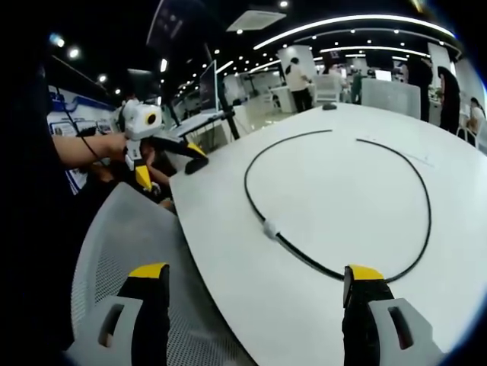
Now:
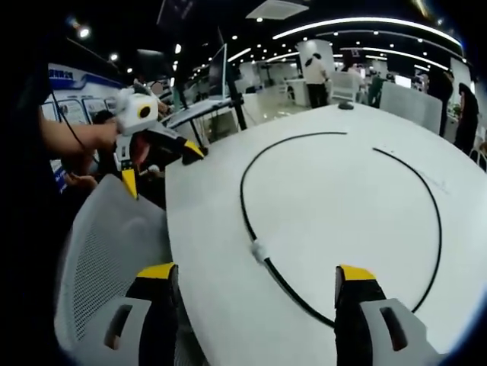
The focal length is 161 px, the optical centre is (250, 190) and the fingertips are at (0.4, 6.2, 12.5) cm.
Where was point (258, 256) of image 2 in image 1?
[269, 233]
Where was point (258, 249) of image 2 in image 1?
[268, 227]
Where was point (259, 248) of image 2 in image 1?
[269, 225]
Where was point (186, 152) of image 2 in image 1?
[190, 154]
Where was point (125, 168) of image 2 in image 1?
[138, 166]
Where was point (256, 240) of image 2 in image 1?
[265, 221]
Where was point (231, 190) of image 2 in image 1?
[236, 188]
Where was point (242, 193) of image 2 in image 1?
[247, 189]
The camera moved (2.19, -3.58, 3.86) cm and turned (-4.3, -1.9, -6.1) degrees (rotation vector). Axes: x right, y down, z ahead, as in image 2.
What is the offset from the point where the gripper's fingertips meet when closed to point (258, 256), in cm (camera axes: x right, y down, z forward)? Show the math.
Same point in image 1: (269, 233)
Lens distortion: too large to triangulate
Depth ≈ 21.0 cm
Right of the camera ≈ 1.0 cm
Down from the camera ≈ 9.2 cm
From the fingertips = (right, down, depth) - fingertips = (1.0, 9.2, 21.0) - (0.4, 6.2, 12.5) = (0.6, 3.0, 8.5) cm
Would the fingertips close on that exact spot? no
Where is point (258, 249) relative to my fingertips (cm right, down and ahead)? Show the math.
Same point in image 1: (268, 227)
Lens distortion: too large to triangulate
Depth ≈ 21.0 cm
Right of the camera ≈ 1.0 cm
Down from the camera ≈ 8.1 cm
From the fingertips = (right, down, depth) - fingertips = (1.0, 8.1, 21.0) - (0.4, 6.2, 12.5) = (0.6, 1.9, 8.5) cm
Would the fingertips close on that exact spot? no
